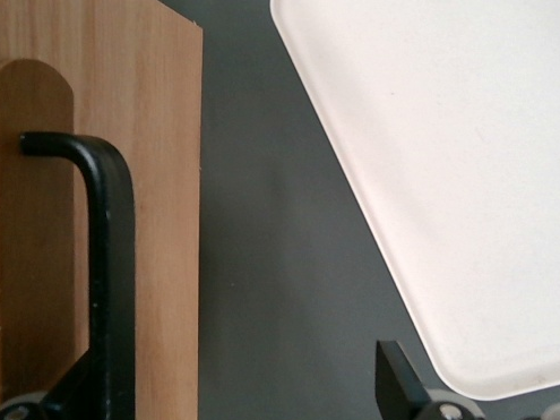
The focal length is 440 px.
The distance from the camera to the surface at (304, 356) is 0.397 metres.
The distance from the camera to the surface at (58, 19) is 0.149 metres.
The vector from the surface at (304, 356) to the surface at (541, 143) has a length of 0.258 metres.
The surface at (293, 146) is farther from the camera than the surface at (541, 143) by 0.065 metres.
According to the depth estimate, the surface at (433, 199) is 0.345 metres from the camera.
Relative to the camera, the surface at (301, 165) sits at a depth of 0.381 metres.
